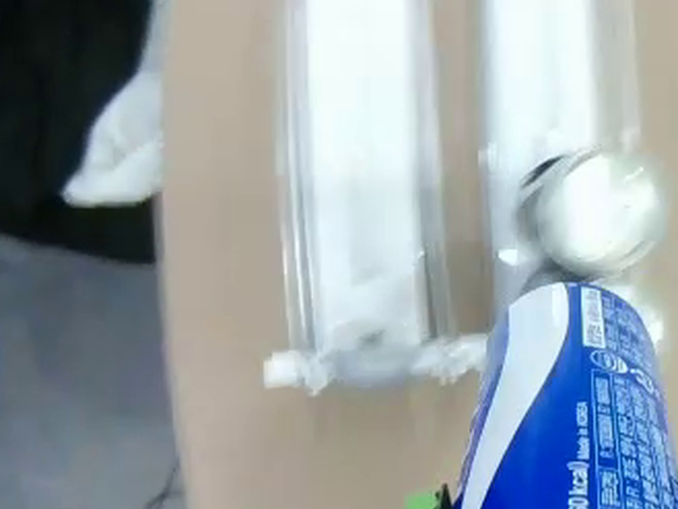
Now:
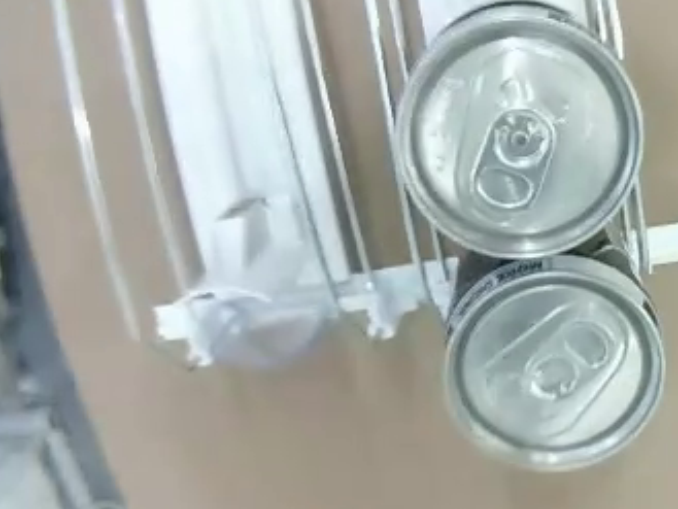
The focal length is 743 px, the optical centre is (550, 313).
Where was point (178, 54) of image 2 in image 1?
[329, 172]
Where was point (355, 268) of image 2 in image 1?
[436, 333]
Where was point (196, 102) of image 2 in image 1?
[338, 207]
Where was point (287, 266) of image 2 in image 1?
[390, 328]
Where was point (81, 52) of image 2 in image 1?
[250, 158]
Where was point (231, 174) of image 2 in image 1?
[356, 260]
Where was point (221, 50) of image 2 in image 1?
[361, 175]
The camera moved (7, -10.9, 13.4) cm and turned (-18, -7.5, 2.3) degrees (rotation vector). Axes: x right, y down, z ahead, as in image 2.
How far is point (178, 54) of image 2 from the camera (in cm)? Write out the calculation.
Match in image 1: (329, 172)
Lens distortion: too large to triangulate
Depth by eye ≈ 27.6 cm
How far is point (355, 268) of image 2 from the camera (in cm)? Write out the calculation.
Match in image 1: (436, 333)
Lens distortion: small
With the camera's turn undone = (436, 333) rotated by (18, 7.5, -2.3) degrees = (528, 97)
Shift in x = 528 - 355 = 173 px
Pixels from centre = 528 - 550 = -22 px
Depth = (focal length × move right - pixels from centre × move ahead) / shift = (743 × 7 - (-22) × 13.4) / 173 = (5201 - (-294.8)) / 173 = 5495.8 / 173 = 31.8 cm
